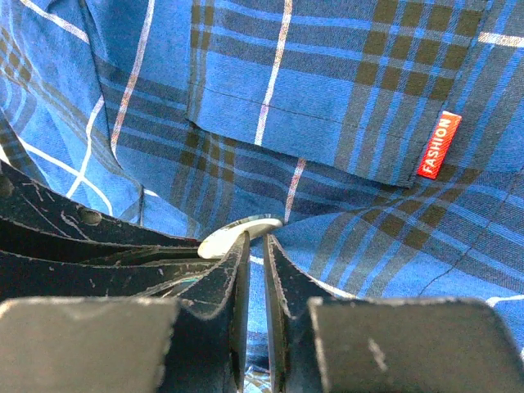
How far must the end effector move forward until its tips are level with the garment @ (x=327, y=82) (centimetres)? Just the number.

3.8

Is the garment within 3.3 cm of the gripper's line of approach?

nope

Could you estimate how far the red label is from the camera (centimetres)? Just the number.

12.3

State the distance between the gripper fingertips and the brooch. Use centimetres. Just the number.

1.3

Lateral offset, tool tip to the red label (centimetres)? Just the number. Positive means right.

+7.0

